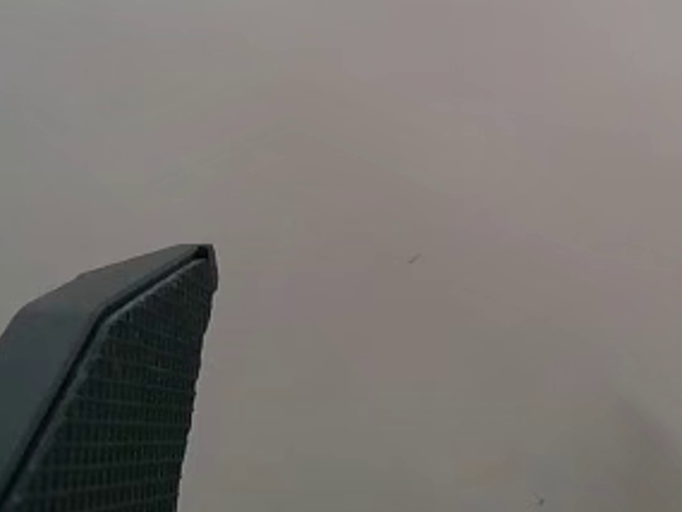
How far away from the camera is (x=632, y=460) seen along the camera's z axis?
0.13 meters

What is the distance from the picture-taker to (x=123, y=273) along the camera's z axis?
9.4 cm

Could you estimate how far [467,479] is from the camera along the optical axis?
0.13 meters

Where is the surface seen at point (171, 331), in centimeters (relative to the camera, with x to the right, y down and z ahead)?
(-1.6, 0.7, 9.4)

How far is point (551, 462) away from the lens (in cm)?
12.9

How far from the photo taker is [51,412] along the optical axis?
0.230ft

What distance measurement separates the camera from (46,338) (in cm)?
7.8

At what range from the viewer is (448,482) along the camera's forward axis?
0.13 meters

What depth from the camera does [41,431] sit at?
0.224 feet

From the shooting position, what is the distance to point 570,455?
0.13m
